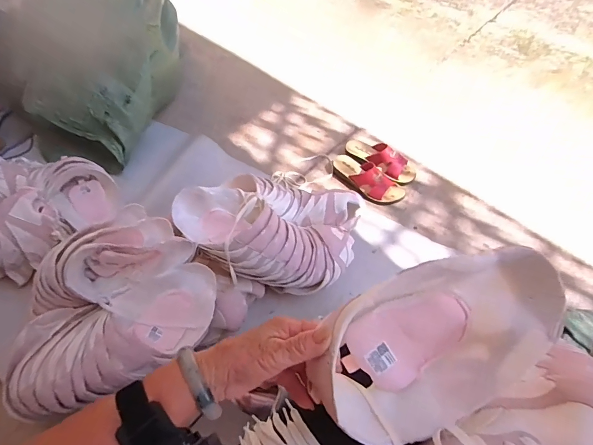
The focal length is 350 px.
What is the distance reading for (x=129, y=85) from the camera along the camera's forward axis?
3.265 feet

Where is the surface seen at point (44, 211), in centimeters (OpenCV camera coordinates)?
(-60.9, -2.7, 85.5)

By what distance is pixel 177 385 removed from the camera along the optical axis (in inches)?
11.24

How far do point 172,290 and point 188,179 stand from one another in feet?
1.506

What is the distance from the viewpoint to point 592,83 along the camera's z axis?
1339mm

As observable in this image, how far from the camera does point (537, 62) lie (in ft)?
4.486

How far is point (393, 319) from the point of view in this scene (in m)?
0.335

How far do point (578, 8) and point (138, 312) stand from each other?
2151mm

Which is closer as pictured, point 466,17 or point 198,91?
point 198,91

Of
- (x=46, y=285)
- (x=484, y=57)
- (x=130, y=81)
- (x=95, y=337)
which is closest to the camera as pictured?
(x=95, y=337)

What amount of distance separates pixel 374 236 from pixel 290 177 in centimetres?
30.9

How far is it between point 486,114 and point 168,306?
1456mm

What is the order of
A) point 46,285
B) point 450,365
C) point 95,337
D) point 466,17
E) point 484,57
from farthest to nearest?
point 466,17 → point 484,57 → point 46,285 → point 95,337 → point 450,365

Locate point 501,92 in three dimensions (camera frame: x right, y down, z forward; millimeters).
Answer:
(823, -520, 1416)

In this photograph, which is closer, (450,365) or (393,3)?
(450,365)

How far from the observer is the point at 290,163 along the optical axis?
3.620 ft

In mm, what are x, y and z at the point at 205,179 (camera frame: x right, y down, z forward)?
(-273, -130, 1065)

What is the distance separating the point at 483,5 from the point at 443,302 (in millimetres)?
1816

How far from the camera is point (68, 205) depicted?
3.040ft

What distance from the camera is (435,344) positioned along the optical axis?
33.9cm

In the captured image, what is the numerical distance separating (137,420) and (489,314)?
30.6 centimetres

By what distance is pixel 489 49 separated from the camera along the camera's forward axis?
1433 millimetres

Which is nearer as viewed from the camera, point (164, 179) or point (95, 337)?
point (95, 337)
